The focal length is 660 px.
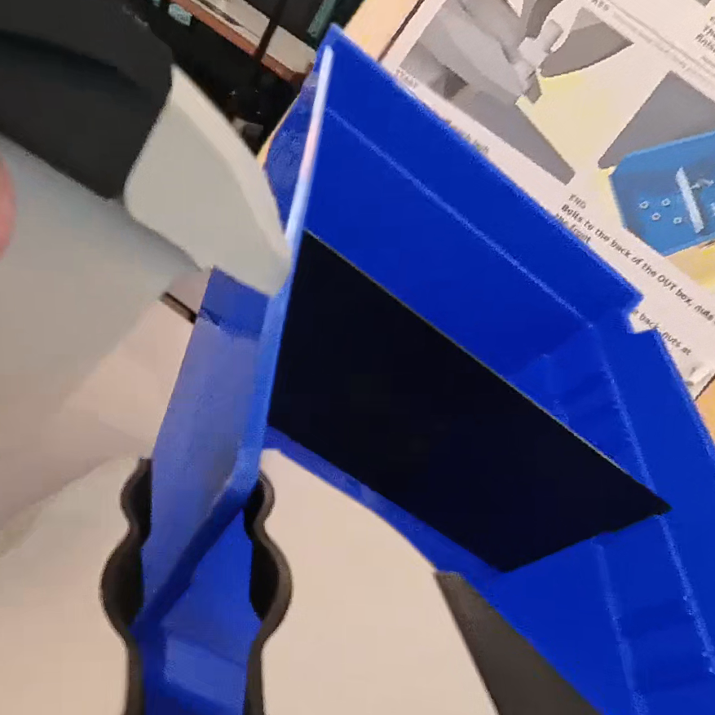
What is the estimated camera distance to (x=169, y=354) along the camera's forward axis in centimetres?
49.7

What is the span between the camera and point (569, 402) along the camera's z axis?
1.229 ft

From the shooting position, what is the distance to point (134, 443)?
0.39m

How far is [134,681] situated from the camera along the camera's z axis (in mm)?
66

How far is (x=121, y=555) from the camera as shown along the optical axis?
88mm

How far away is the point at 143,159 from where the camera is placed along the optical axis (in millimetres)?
77

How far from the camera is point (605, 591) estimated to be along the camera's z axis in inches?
11.24

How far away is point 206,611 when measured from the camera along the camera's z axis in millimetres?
194

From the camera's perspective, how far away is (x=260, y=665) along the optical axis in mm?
72
